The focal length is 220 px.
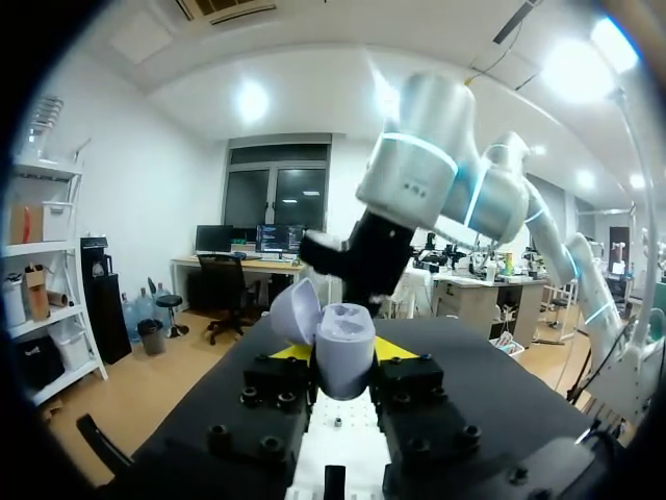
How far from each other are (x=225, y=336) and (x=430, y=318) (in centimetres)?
202.8

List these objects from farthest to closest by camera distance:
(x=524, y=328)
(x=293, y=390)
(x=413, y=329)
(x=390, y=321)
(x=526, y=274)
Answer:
(x=526, y=274) → (x=524, y=328) → (x=390, y=321) → (x=413, y=329) → (x=293, y=390)

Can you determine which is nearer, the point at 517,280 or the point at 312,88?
the point at 517,280

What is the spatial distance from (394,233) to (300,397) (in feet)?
0.590

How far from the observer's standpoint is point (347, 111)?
2159mm

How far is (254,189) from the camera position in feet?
9.862

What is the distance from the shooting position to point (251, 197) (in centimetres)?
301.4

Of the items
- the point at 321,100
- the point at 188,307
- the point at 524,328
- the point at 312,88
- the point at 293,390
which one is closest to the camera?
the point at 293,390

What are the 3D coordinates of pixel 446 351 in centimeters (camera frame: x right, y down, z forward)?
(25.9, 24.0, 46.4)

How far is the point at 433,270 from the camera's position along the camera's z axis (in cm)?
179.2

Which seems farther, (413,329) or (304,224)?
(304,224)

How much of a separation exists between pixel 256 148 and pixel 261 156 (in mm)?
193

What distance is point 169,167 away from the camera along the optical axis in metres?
1.886

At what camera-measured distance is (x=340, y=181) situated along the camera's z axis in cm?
283.7

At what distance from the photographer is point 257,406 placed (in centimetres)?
6.0

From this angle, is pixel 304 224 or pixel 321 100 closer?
pixel 321 100

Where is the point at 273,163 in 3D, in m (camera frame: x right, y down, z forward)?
(-1.047, -1.378, 2.970)

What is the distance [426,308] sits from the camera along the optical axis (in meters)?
2.240

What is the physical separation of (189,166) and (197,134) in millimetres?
501

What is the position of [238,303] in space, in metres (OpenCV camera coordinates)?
(-0.938, 0.439, 1.784)

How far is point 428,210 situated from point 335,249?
10.2 centimetres

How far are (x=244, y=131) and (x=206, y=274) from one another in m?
2.072

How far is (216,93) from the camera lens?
1.529 metres
